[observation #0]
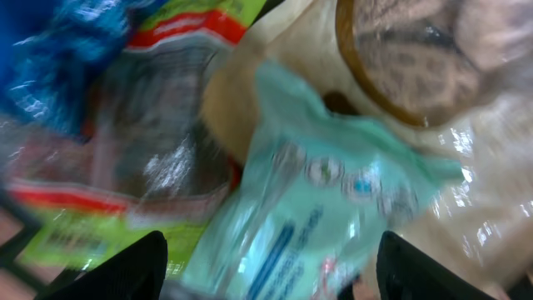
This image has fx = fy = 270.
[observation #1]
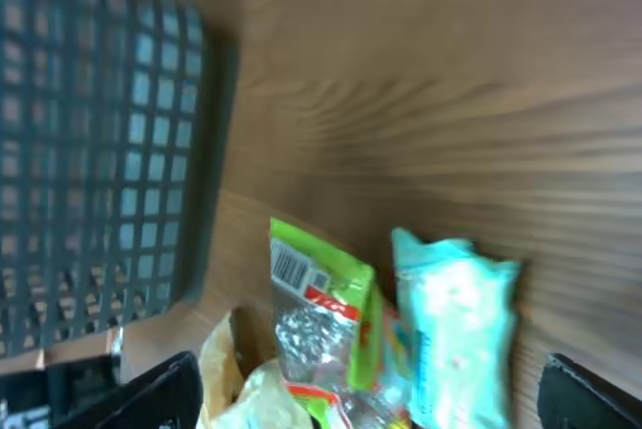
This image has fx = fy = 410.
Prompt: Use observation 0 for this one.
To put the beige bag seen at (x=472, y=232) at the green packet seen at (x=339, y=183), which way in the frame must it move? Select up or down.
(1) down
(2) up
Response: 2

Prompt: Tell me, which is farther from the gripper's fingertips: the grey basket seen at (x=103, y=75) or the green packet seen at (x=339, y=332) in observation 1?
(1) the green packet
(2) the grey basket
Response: 2

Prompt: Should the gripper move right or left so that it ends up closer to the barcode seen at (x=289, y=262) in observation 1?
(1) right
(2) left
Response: 2

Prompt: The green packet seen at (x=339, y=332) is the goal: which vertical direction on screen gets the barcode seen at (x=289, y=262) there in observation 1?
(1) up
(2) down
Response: 2

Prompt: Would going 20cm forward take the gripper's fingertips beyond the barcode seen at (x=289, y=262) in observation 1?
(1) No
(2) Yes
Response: 2

